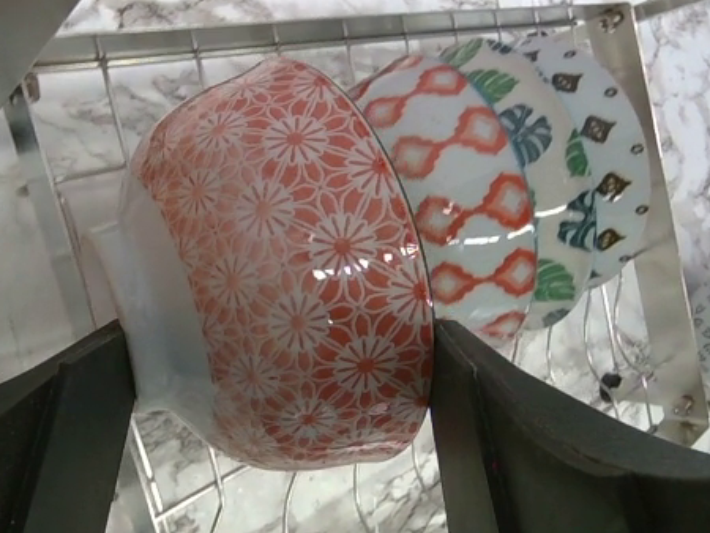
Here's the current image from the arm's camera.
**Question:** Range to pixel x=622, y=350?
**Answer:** The camera is 50.2 cm from pixel x=622, y=350.

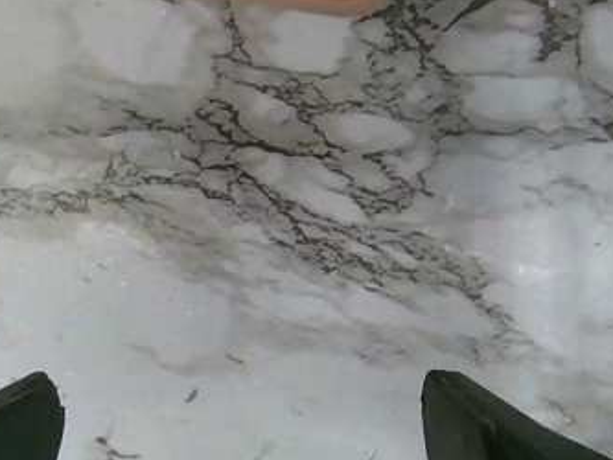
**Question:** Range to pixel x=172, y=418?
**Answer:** The camera is 23.2 cm from pixel x=172, y=418.

